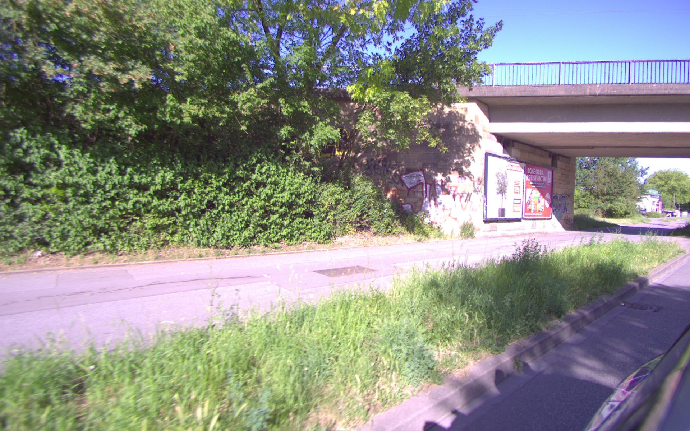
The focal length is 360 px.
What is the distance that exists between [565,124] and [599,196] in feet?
150

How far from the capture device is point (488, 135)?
1499 cm

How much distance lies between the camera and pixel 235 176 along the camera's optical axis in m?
8.43

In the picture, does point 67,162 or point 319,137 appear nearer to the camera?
point 67,162

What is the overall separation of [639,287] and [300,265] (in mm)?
6622

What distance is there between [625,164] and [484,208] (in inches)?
2353

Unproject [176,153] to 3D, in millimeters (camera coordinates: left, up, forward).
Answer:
(3596, 1227, 7820)

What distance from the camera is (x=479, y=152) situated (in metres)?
14.6

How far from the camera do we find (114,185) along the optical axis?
7.25 meters

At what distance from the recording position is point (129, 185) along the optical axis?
737 centimetres

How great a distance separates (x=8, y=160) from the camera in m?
6.21

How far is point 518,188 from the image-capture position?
16.8m

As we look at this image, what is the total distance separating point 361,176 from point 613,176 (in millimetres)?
54601

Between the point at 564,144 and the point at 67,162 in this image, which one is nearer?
the point at 67,162

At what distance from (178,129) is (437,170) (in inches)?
411

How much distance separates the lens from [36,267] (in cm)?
616

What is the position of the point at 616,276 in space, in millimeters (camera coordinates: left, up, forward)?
(-4974, -1131, 6432)

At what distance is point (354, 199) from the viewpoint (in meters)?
11.7

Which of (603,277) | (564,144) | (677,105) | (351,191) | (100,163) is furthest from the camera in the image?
(564,144)

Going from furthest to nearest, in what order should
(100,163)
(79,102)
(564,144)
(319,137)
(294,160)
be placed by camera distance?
(564,144) > (294,160) > (319,137) > (100,163) > (79,102)

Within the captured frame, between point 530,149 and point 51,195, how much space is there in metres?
18.8

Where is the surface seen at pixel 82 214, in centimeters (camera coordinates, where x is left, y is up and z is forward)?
(499, -7, 690)
